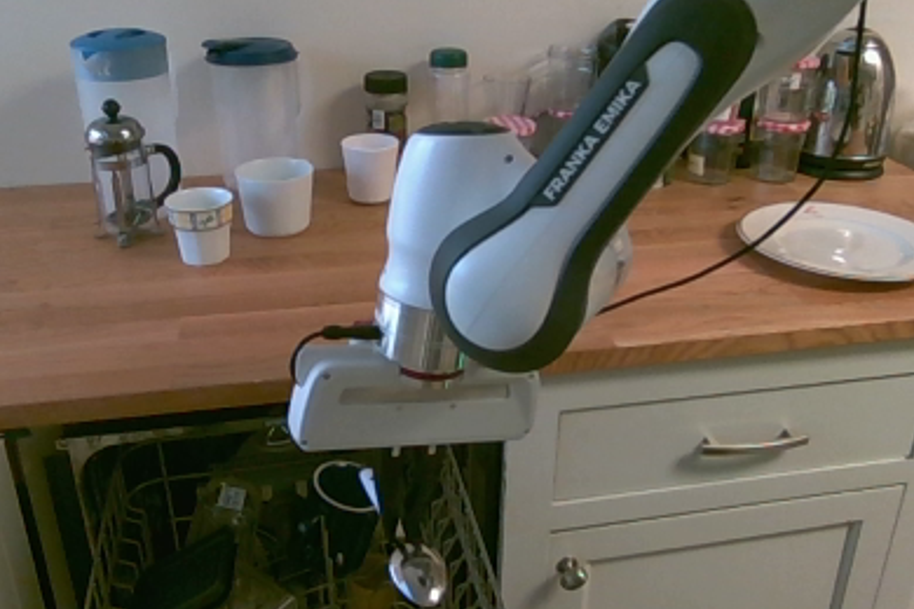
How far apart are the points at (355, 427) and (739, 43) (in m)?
0.390
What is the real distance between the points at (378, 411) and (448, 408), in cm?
5.8
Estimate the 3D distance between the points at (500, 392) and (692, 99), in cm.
31.8
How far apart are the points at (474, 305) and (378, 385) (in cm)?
17.8
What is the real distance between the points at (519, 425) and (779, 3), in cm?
38.9
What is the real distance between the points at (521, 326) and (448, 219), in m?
0.129
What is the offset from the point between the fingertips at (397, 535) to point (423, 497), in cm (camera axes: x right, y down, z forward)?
2.2, -3.6, -1.9
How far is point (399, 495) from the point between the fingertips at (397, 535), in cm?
4.8
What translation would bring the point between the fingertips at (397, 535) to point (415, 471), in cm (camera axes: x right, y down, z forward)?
1.6, -5.9, -3.0
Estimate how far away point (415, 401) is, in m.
0.729
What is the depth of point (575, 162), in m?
0.538
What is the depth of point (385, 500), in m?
0.770
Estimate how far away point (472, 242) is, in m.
0.566
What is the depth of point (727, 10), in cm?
50.8
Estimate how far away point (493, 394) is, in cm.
75.3
